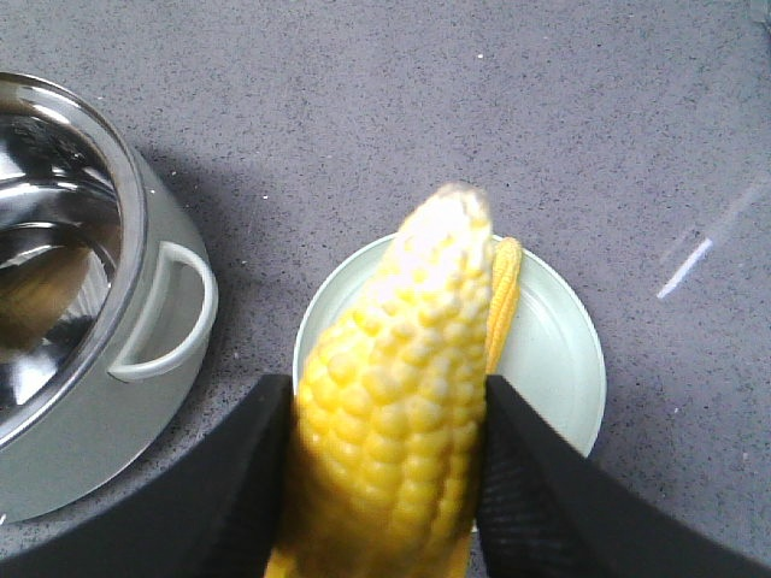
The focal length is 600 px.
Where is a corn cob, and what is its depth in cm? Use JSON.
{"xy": [381, 478], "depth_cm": 9.8}
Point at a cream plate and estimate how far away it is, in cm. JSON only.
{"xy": [552, 364], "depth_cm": 37.8}
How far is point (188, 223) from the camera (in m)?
0.359
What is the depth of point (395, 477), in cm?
9.8
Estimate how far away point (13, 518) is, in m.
0.348
